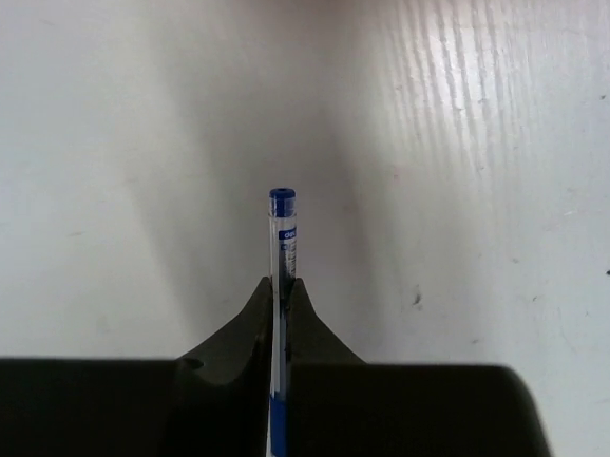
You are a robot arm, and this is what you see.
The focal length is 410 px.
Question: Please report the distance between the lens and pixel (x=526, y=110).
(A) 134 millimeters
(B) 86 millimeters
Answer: A

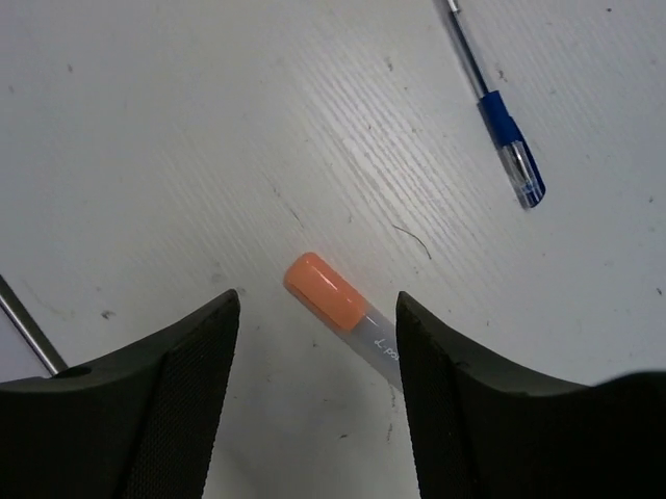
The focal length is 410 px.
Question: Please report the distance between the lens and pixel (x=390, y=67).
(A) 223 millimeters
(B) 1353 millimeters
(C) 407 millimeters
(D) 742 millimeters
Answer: A

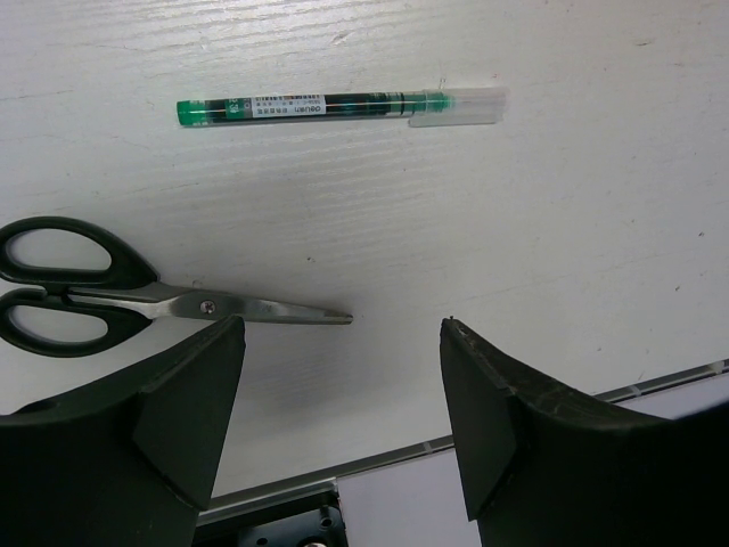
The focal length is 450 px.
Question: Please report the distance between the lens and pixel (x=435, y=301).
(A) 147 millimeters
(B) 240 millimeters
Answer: B

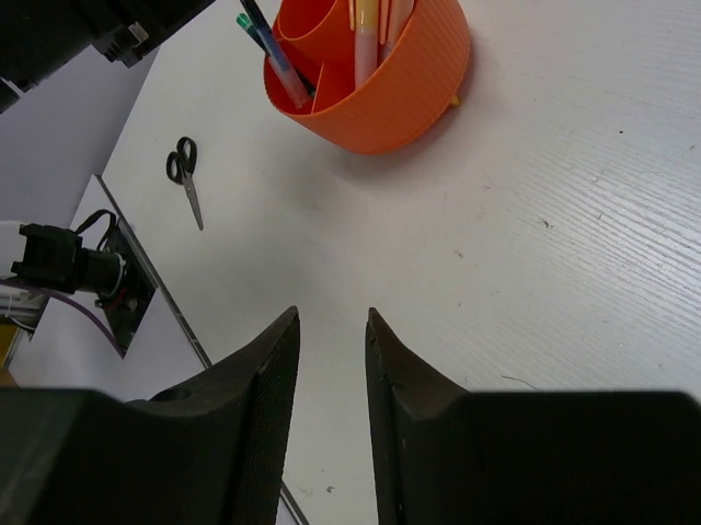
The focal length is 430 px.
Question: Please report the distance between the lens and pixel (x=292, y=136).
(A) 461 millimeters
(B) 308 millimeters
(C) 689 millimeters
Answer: A

